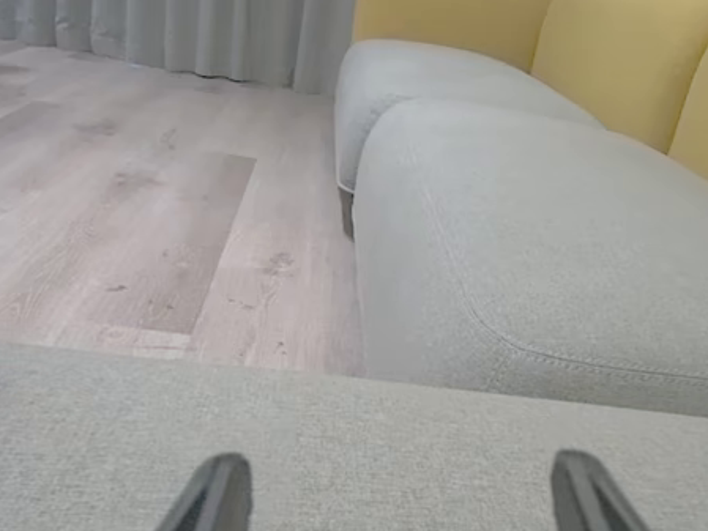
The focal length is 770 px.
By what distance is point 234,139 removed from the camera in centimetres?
252.5

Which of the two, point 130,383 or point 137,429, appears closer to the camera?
point 137,429

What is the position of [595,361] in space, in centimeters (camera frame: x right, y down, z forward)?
(18.1, 7.1, 56.8)

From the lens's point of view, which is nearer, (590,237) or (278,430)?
(278,430)

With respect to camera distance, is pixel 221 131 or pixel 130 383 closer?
pixel 130 383

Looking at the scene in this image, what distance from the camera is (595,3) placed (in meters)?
2.217

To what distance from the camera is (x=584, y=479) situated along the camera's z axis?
0.092m

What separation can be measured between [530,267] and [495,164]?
353 millimetres

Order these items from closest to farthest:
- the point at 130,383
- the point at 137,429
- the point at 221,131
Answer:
the point at 137,429, the point at 130,383, the point at 221,131

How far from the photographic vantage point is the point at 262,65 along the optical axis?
3.618 metres

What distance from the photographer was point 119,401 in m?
0.346

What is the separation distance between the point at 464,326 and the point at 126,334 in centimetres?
71.2

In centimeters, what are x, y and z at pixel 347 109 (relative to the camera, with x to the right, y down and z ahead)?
(-1.1, -36.7, 196.8)

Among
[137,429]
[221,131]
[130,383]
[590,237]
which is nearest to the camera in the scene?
[137,429]

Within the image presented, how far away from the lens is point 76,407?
33.5 centimetres

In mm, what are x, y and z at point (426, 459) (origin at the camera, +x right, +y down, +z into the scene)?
(31, 83, 323)

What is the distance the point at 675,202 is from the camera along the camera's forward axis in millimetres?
976

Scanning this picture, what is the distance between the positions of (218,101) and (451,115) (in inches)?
73.52

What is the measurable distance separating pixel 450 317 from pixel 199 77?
10.150 feet

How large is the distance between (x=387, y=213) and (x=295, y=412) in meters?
0.713

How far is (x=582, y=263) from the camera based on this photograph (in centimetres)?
68.8

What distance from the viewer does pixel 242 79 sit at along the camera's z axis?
3.630 metres

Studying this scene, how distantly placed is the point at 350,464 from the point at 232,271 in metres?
1.216
